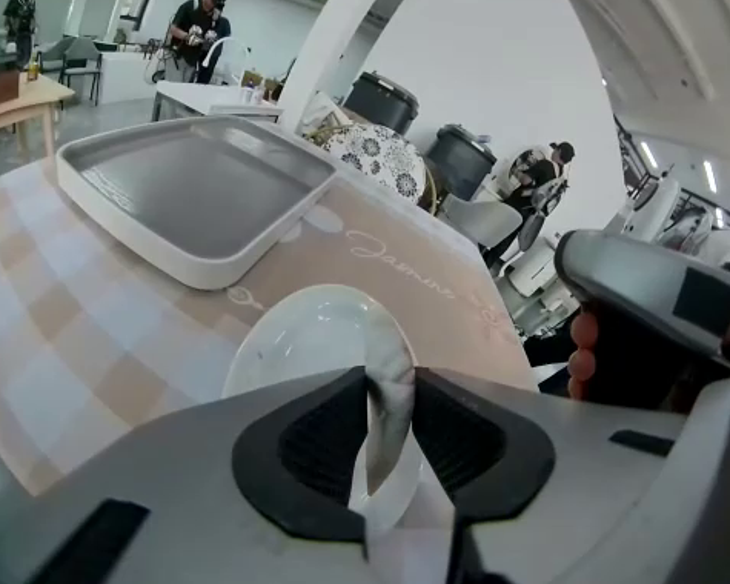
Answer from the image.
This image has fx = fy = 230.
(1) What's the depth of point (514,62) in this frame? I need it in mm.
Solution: About 1371 millimetres
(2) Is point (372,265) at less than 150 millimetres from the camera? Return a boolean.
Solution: False
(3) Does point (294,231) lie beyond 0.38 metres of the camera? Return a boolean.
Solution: False
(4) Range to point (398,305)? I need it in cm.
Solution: About 25 centimetres
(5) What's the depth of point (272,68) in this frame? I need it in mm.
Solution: About 3419 millimetres
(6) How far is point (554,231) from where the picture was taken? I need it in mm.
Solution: About 2409 millimetres
